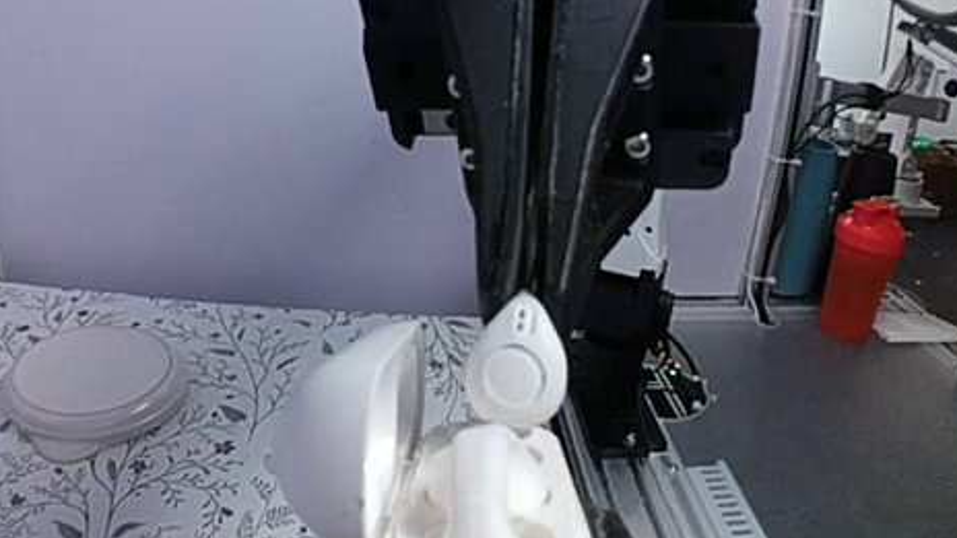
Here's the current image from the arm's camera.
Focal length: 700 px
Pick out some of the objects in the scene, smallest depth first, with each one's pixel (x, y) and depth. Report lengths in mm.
red shaker bottle: [871, 240]; 746 mm
blue cylinder: [807, 229]; 847 mm

